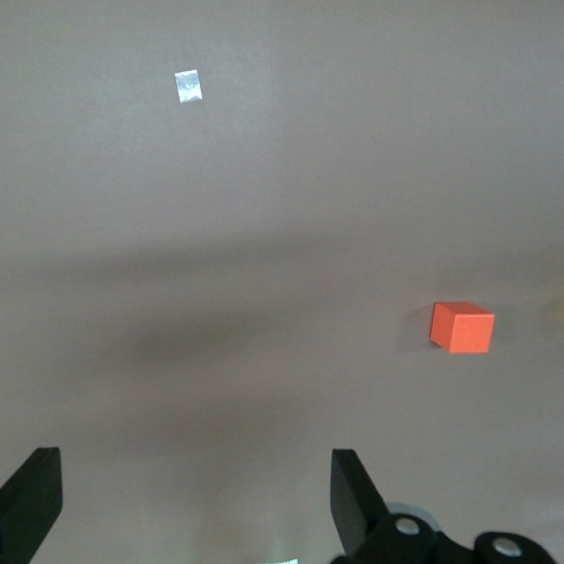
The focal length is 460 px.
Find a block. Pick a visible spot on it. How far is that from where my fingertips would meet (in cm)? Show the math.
Where the fingertips would meet: at (198, 458), depth ≈ 16.4 cm
Block: at (461, 324), depth ≈ 53.5 cm
Ahead = object depth − fingertip depth = 53.5 − 16.4 = 37.1 cm
Right of the fingertips ≈ 28.6 cm
Down from the fingertips ≈ -1.6 cm
Straight-line distance = √(ahead² + right² + down²) = √(37.1² + 28.6² + (-1.6)²) = 46.9 cm
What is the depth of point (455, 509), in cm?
66.5
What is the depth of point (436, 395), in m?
0.611
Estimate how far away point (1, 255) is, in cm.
50.9
